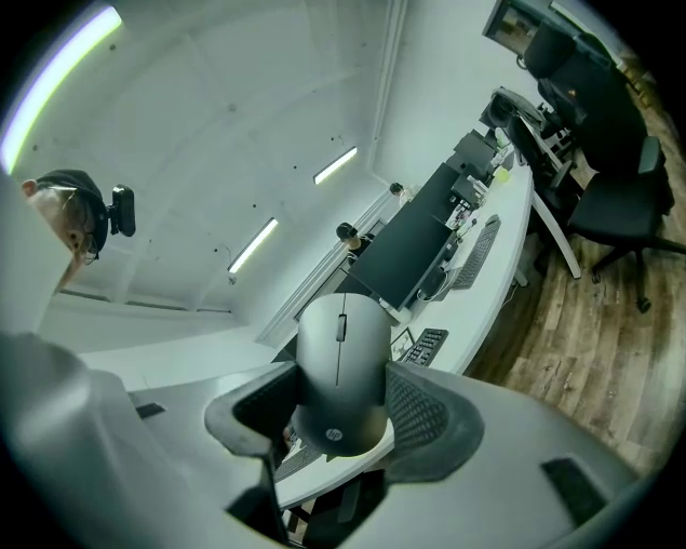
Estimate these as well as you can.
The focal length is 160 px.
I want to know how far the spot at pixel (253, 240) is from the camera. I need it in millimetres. 2421
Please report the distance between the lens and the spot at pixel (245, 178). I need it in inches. 86.0
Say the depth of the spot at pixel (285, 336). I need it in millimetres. 3598
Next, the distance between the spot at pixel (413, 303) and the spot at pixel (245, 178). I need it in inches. 114.7
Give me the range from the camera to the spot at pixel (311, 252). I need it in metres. 3.749
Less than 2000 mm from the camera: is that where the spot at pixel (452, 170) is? Yep
